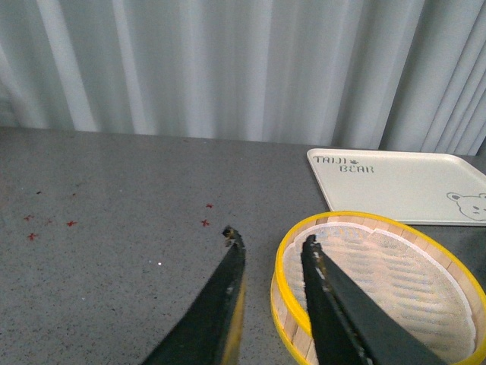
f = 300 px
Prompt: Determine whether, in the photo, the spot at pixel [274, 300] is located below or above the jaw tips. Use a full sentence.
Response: In the photo, the spot at pixel [274, 300] is below the jaw tips.

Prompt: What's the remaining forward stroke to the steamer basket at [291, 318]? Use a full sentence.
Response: The along-axis distance from the fingertips to the steamer basket at [291, 318] works out to 11.1 centimeters.

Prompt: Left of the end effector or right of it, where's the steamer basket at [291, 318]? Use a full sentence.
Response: Horizontally, the steamer basket at [291, 318] is offset from the gripper to the right.

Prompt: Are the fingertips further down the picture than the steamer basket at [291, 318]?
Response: No.

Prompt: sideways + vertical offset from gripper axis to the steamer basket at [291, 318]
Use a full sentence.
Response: The in-plane displacement from the gripper axis to the steamer basket at [291, 318] amounts to 3.8 centimeters to the right and 18.7 centimeters down.

